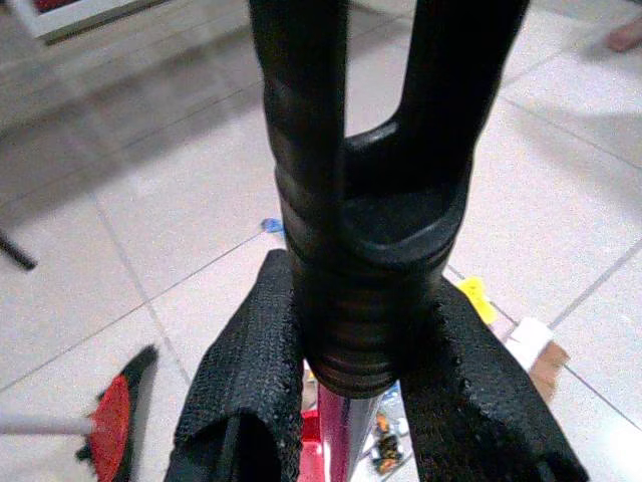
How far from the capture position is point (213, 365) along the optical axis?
63 mm

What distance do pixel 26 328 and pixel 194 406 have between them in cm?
101.6

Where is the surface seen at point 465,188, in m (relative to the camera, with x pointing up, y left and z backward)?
(0.007, -0.021, -0.060)

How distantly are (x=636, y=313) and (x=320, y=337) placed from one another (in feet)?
2.931

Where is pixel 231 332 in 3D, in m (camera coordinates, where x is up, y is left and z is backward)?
(-0.016, 0.015, -0.068)

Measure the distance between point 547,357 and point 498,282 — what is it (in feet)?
0.561

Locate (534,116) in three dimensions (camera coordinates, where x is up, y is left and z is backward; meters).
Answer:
(0.312, -0.571, -1.078)

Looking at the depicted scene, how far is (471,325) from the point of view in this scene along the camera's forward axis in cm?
7.0

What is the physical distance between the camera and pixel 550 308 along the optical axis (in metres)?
0.760

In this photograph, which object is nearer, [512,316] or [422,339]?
[422,339]

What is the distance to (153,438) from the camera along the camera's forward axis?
703mm

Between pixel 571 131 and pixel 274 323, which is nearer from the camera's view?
pixel 274 323

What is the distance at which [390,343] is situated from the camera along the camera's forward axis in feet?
0.229

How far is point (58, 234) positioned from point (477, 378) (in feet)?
3.833

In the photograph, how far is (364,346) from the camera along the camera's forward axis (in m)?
0.070

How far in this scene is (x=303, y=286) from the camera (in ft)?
0.210

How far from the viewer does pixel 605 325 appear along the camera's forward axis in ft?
2.400

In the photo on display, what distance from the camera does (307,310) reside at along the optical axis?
2.68 inches

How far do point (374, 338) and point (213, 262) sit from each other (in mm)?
882

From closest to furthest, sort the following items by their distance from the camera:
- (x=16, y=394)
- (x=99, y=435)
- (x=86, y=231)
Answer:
(x=99, y=435) → (x=16, y=394) → (x=86, y=231)

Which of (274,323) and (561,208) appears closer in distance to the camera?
(274,323)

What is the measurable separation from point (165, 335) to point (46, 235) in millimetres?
465

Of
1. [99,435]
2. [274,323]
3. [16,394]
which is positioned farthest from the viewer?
[16,394]
